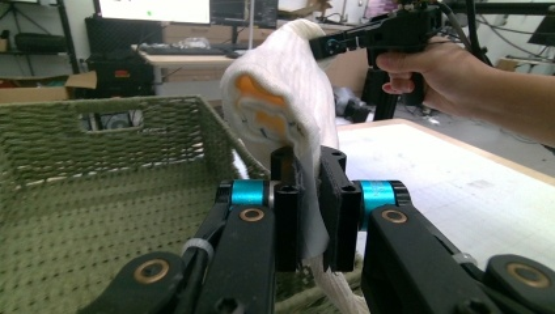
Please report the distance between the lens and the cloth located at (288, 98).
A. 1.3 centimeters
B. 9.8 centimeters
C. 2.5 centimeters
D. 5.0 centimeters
B. 9.8 centimeters
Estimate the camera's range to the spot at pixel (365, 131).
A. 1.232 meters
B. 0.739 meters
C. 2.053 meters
B. 0.739 meters
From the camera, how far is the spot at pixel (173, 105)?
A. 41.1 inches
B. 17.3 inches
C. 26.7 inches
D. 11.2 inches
B. 17.3 inches
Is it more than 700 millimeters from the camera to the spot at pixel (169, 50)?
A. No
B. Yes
B. Yes
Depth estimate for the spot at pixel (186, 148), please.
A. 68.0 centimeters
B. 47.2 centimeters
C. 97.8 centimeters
B. 47.2 centimeters
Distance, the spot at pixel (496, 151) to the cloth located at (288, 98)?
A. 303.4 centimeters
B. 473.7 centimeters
A. 303.4 centimeters
